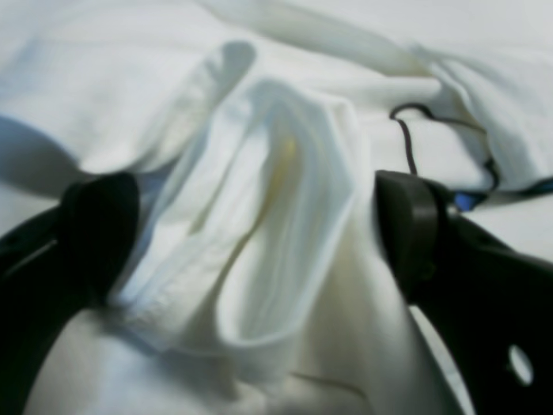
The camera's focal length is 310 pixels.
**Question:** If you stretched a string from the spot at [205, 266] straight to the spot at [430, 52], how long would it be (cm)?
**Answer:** It comes to 17.1 centimetres.

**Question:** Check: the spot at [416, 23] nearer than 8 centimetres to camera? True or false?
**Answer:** False.

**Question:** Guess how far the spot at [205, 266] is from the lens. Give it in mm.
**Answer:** I'd say 83 millimetres.

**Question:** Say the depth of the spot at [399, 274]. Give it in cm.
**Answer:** The spot at [399, 274] sits about 7.7 centimetres away.

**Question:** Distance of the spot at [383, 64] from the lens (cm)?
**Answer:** 17.1 centimetres.

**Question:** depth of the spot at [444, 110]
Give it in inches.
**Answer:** It's roughly 6.9 inches from the lens.

